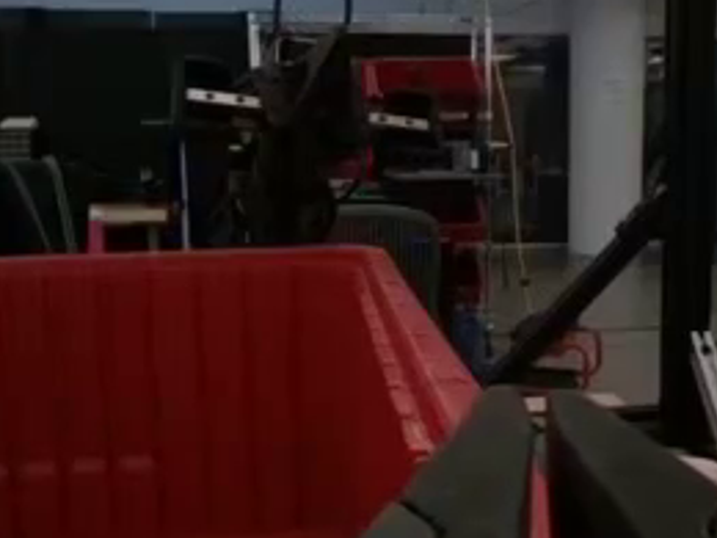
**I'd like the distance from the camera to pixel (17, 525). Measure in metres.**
0.637 metres

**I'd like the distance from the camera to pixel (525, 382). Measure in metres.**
0.841 metres

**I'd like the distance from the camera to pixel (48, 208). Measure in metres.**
1.586 metres

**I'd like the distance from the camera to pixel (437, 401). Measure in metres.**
0.246 metres

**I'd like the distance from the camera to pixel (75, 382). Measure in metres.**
0.627 metres

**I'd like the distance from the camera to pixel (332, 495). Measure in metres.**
0.641 metres

